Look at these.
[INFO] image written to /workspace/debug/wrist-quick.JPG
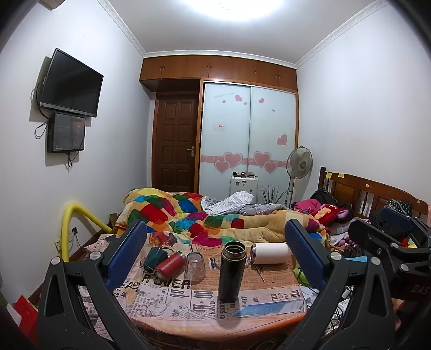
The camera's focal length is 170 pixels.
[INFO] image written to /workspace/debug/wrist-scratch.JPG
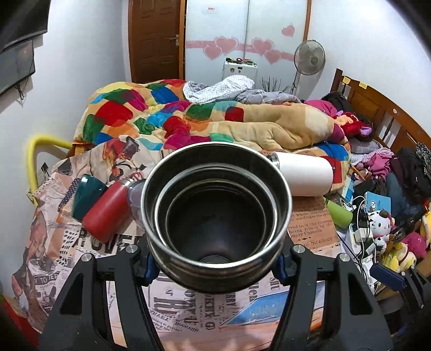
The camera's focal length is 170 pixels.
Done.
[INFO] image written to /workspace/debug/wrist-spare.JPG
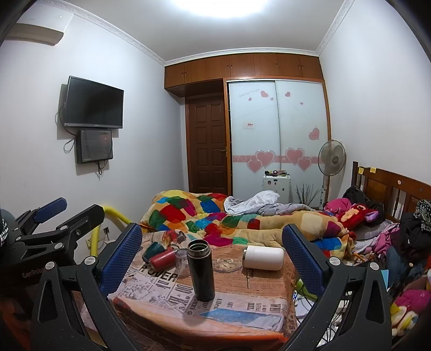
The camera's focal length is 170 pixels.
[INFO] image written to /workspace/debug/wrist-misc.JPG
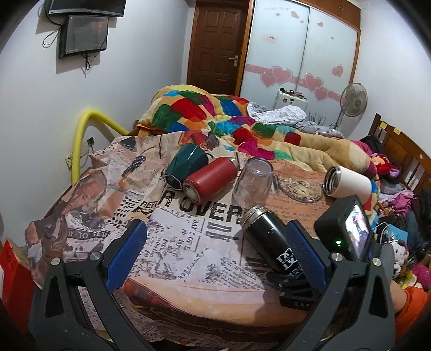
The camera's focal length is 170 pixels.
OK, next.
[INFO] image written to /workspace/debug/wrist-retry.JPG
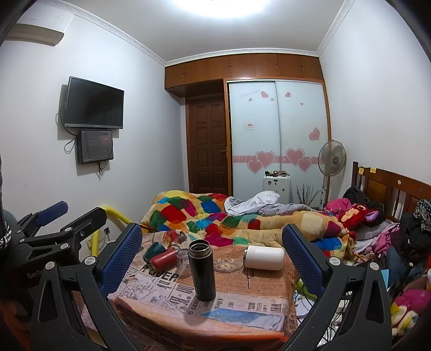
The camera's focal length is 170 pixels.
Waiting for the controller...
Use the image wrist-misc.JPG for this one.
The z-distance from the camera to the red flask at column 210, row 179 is 309 mm.
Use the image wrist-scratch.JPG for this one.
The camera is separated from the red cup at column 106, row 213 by 228 mm.
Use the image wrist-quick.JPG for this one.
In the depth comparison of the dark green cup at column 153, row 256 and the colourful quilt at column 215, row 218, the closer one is the dark green cup.
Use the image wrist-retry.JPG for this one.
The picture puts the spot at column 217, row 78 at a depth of 2209 mm.
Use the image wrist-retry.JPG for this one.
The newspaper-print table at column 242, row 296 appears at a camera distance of 410 mm.
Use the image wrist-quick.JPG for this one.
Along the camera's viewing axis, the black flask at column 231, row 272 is 354 mm out.
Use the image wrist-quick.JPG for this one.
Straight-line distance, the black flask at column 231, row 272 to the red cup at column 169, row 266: 235 mm.
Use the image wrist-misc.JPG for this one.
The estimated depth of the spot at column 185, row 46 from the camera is 2157 mm.
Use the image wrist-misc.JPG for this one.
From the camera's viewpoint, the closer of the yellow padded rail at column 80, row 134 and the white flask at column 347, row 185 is the white flask.
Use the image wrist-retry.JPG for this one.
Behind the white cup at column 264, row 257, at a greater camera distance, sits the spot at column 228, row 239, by 408 mm.
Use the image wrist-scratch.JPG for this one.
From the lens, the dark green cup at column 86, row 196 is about 232 mm away.
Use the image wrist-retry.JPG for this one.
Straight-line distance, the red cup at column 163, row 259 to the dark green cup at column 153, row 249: 66 mm.
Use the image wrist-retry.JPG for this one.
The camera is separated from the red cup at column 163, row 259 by 553 mm.
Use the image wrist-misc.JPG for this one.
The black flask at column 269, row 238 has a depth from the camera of 213 mm.
